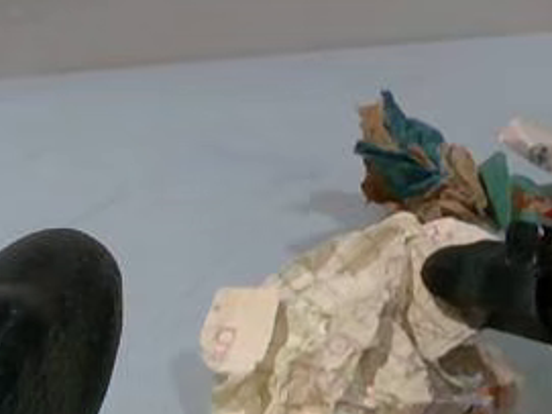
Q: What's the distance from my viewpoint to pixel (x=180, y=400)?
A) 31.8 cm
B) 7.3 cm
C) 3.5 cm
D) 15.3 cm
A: A)
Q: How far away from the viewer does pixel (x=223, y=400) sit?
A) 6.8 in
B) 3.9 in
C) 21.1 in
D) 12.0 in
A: D)
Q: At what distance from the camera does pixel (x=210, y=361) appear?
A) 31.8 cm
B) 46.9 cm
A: A)
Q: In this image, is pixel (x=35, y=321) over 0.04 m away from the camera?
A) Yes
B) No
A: A)
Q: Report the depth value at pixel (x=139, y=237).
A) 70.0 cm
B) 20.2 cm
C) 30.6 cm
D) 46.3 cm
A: D)
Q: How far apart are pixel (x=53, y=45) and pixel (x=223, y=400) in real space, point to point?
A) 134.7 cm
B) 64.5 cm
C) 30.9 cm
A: B)
